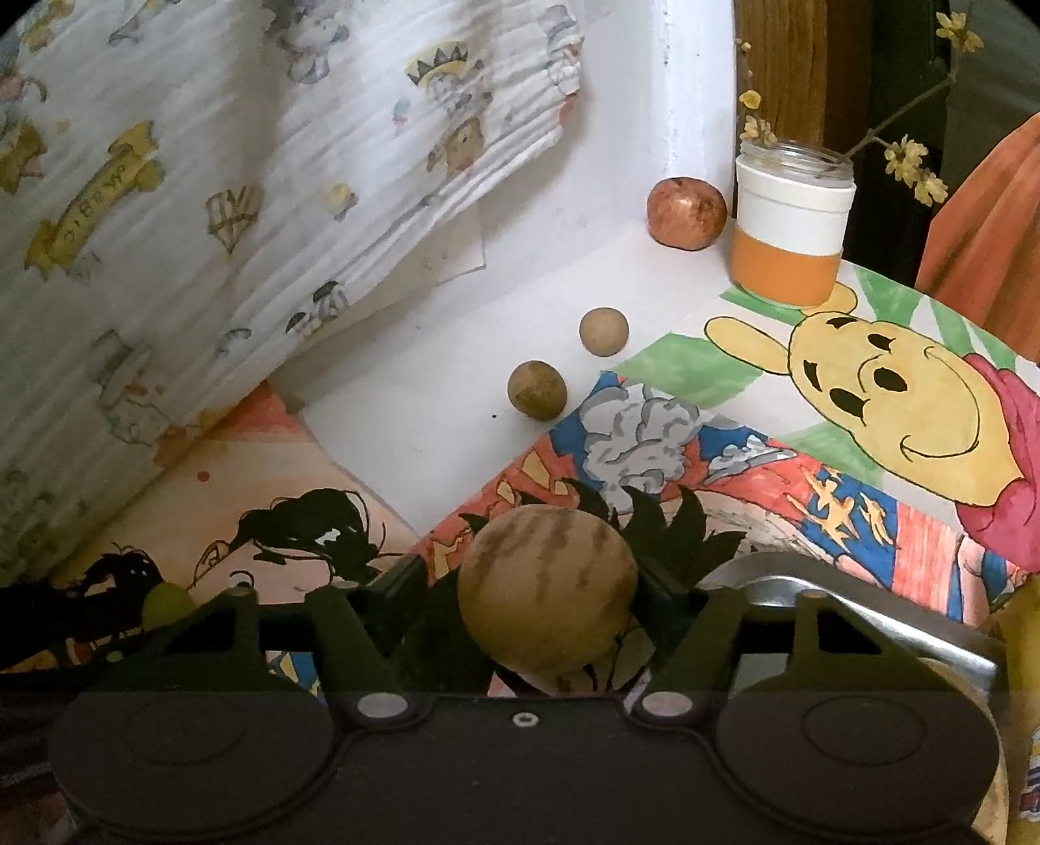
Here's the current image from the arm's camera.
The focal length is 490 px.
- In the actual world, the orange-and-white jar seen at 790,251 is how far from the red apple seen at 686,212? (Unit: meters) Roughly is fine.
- The distance is about 0.10 m.
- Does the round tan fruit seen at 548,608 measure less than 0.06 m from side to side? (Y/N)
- Y.
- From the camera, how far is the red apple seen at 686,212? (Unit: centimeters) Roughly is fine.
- Depth: 33 cm.
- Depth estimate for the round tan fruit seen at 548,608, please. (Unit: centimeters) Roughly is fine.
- It's about 11 cm away.
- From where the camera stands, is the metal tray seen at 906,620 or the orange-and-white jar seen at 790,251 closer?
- The metal tray is nearer the lens.
